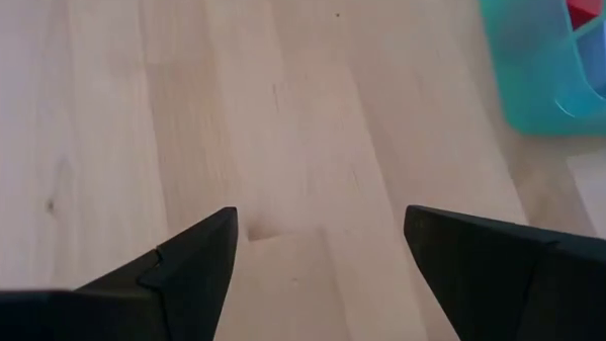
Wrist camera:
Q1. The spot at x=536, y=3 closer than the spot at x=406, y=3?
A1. yes

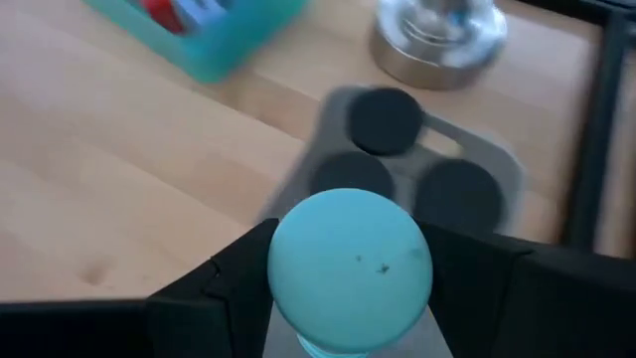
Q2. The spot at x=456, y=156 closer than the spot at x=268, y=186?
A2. yes

